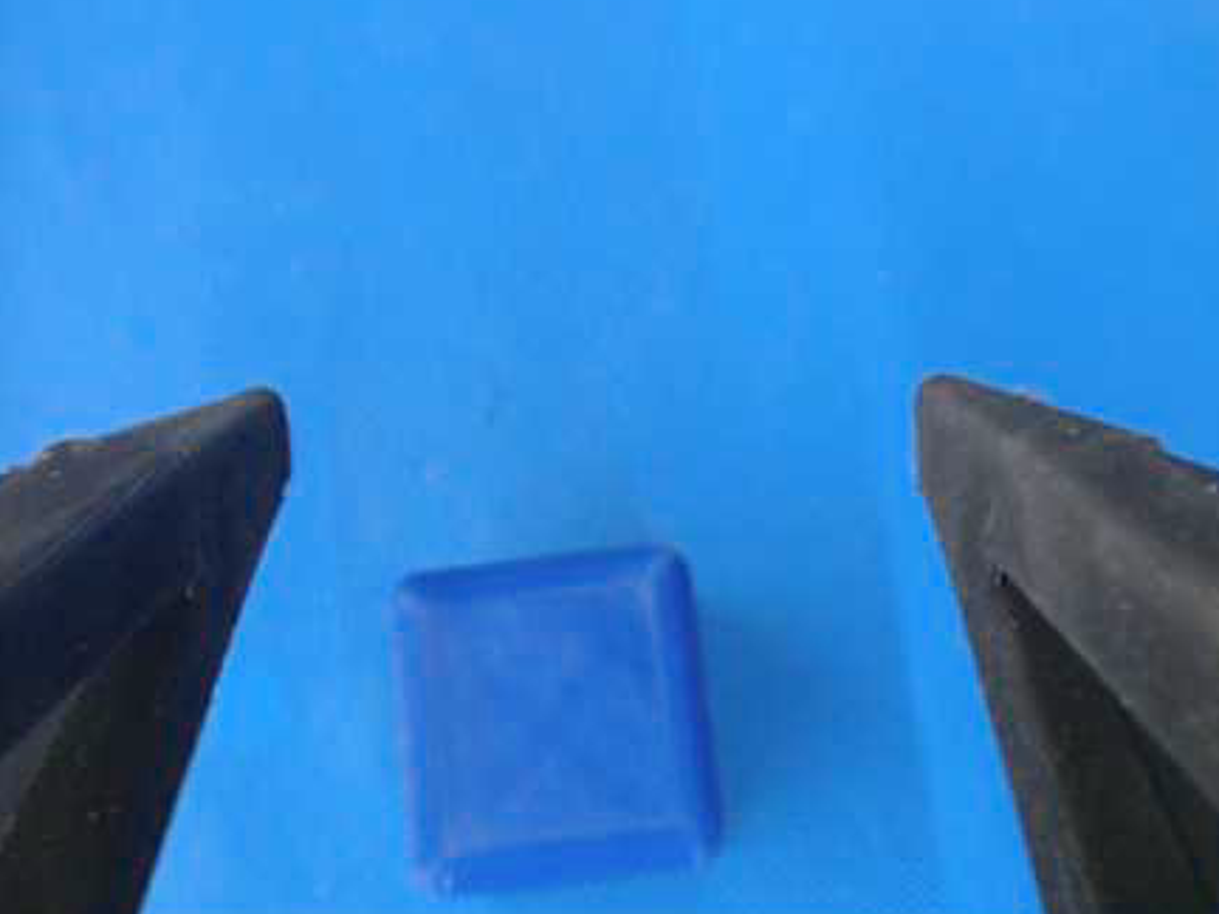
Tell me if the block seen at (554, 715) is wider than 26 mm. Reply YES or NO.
YES
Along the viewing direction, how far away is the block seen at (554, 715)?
Depth: 222 mm.
